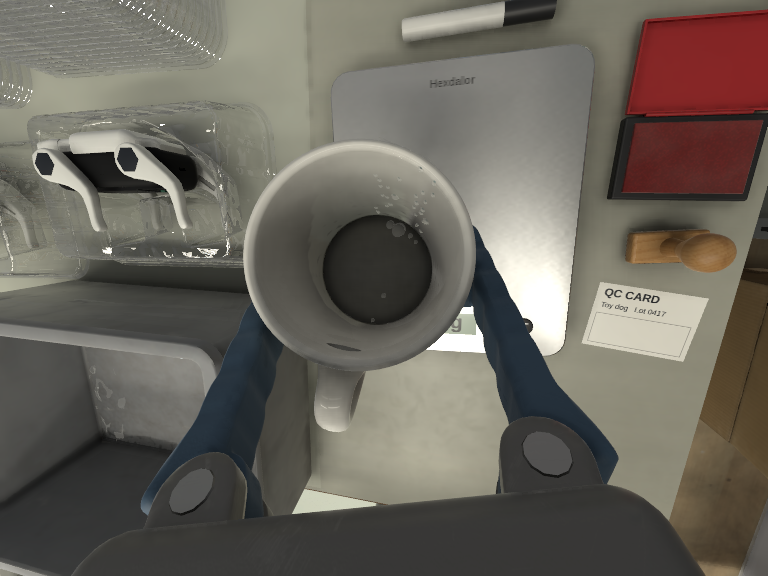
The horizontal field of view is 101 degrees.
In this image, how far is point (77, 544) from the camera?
368 mm

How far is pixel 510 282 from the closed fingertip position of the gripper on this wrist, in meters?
0.201

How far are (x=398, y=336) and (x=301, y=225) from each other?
67 mm

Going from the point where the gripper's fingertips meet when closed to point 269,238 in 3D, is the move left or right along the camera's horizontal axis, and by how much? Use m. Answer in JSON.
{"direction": "left", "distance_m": 0.038}

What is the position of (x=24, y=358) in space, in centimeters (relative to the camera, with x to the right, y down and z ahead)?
(-48.2, 9.5, 42.5)

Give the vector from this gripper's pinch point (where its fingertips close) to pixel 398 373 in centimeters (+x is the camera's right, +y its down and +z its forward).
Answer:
(2.4, 12.4, 22.6)

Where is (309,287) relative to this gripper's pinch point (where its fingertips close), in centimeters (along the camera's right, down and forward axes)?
(-3.4, 1.5, -1.0)

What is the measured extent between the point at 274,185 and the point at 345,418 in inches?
3.52

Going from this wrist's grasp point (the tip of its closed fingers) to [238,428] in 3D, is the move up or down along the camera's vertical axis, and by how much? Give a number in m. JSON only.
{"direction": "down", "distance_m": 0.056}

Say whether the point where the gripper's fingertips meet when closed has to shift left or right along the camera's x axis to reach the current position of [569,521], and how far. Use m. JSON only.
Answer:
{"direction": "right", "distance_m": 0.033}

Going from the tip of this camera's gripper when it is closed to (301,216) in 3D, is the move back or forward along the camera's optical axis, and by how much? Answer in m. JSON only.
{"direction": "back", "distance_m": 0.037}

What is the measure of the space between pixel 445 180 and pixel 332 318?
9.4 centimetres

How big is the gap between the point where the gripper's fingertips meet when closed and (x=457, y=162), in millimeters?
187

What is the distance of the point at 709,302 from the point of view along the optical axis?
317mm

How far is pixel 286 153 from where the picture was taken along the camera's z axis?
1.199 ft

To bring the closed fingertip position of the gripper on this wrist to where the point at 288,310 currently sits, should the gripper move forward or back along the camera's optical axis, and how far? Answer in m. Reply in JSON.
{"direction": "back", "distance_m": 0.051}

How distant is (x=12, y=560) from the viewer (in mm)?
350

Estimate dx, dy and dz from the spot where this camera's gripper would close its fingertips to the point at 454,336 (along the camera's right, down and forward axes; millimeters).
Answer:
(83, 69, 173)

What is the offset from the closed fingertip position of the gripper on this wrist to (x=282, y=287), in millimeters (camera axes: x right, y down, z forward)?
(-37, 15, -46)

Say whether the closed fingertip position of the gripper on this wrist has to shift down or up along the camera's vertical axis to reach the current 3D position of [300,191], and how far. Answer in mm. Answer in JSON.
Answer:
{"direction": "up", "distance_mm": 22}
